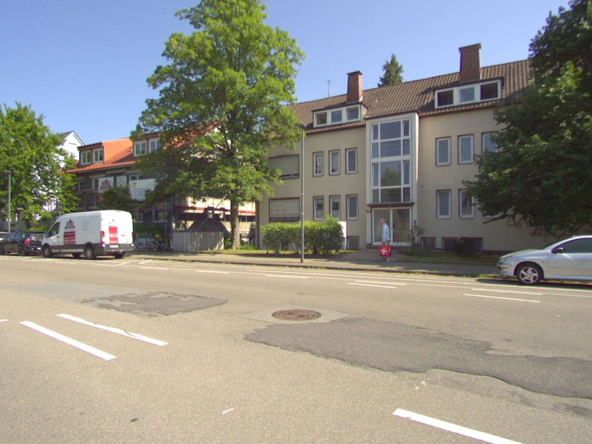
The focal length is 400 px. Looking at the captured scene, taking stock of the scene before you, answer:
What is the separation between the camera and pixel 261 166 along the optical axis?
24.1m

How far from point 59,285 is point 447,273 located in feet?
39.1

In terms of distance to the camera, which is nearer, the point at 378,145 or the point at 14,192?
the point at 378,145

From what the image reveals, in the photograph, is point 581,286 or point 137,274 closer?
point 581,286

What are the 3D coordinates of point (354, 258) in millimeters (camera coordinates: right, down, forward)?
(2731, 1668, 18837)

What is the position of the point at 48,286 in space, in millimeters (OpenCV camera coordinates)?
(-6609, 1667, 10108)

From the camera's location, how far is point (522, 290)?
9.86 meters

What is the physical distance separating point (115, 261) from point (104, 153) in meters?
20.2

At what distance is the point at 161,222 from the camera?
1275 inches

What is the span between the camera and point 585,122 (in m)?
14.2

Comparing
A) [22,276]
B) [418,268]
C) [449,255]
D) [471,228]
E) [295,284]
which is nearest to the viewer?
[295,284]

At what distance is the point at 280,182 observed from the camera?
88.6 feet

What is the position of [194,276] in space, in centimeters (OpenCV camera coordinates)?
(-324, 170, 1248)

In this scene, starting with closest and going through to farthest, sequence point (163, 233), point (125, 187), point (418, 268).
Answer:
point (418, 268) < point (163, 233) < point (125, 187)

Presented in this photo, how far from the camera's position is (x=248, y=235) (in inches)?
1583

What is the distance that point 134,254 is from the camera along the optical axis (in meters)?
24.1

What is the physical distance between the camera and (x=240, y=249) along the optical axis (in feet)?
86.0

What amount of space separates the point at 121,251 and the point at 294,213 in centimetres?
1132

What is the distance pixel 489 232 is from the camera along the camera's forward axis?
21.2m

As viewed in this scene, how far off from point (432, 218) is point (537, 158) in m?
8.39

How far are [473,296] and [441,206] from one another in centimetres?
1465

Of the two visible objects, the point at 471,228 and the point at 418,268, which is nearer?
the point at 418,268

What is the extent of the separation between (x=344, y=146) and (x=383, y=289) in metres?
16.4
